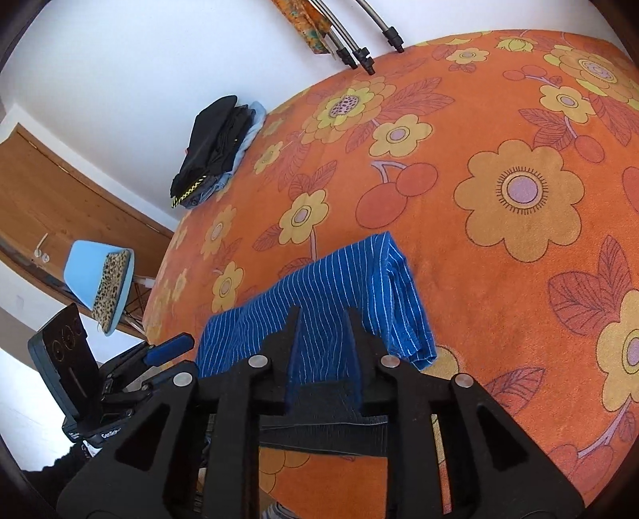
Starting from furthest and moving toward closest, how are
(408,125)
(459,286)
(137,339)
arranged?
(137,339) → (408,125) → (459,286)

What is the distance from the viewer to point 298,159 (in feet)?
1.073

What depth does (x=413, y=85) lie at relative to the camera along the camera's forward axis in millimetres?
254

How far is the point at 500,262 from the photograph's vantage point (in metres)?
0.121

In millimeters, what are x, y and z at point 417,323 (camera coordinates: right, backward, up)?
(55, -127, -40)

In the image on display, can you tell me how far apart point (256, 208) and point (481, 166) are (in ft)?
0.925

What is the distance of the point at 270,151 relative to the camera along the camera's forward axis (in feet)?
1.345

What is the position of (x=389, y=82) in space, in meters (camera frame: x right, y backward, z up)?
(0.100, -0.290, 0.249)

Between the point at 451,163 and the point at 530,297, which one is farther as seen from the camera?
the point at 451,163

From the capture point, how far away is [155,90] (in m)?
0.529

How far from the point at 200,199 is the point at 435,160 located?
563 mm

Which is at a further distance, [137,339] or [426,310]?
[137,339]

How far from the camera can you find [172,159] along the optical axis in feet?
3.002

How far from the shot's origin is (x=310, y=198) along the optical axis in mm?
266

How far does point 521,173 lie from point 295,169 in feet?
0.882

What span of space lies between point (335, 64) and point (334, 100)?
0.498 ft

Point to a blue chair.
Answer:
(96, 278)

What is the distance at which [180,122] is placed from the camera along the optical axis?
0.675m
